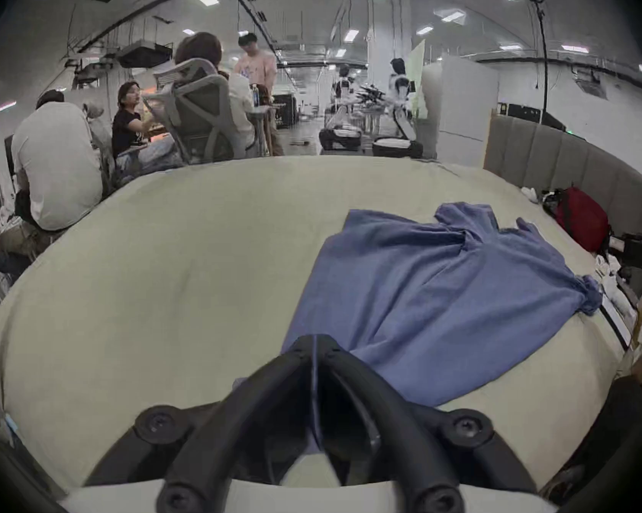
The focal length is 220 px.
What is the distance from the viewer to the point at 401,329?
0.700ft

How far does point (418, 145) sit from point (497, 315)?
304.2cm

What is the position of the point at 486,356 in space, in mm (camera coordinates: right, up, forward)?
(184, -113, 181)

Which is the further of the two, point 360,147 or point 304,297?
point 360,147

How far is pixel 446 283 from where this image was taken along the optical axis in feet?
0.872

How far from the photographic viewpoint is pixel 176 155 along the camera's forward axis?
0.988 meters

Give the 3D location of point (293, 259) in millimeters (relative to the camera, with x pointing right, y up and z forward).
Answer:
(-41, -5, 324)

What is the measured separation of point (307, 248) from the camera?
34.9 centimetres

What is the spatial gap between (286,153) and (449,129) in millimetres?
2627

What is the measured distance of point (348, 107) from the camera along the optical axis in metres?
3.160

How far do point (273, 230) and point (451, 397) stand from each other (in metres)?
0.367

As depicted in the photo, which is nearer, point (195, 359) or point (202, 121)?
point (195, 359)

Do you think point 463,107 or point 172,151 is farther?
point 463,107

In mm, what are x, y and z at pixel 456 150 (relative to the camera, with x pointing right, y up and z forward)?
(2057, 1553, 2610)

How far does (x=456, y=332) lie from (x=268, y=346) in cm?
20.6

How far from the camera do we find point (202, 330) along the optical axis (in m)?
0.217

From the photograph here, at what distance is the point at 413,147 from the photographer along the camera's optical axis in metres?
2.560

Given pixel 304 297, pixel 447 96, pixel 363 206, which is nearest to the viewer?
pixel 304 297

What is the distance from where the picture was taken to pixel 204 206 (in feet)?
1.592

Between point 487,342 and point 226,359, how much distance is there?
0.944 feet

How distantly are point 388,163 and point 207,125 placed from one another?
2.969ft

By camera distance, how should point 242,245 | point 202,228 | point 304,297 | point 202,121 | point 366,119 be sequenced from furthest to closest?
point 366,119
point 202,121
point 202,228
point 242,245
point 304,297

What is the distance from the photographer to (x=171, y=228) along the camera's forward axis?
397 mm
